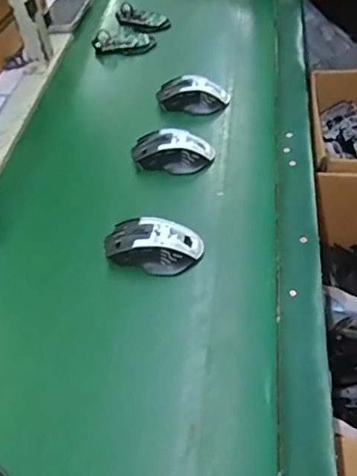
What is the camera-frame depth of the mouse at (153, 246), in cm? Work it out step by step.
Edges: (109, 233), (199, 260)
True span parallel to the image plane ~ 11.4 cm
Span in pixels = sqrt((199 - 109)**2 + (260 - 233)**2) = 94 px
Focal length ~ 510 px
Depth = focal length * true span / span in pixels = 510 * 11.4 / 94 = 61.9 cm
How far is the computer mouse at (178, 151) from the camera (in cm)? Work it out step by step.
Edges: (132, 147), (214, 161)
True span parallel to the image plane ~ 12.0 cm
Span in pixels = sqrt((214 - 132)**2 + (161 - 147)**2) = 83 px
Depth = focal length * true span / span in pixels = 510 * 12.0 / 83 = 73.7 cm
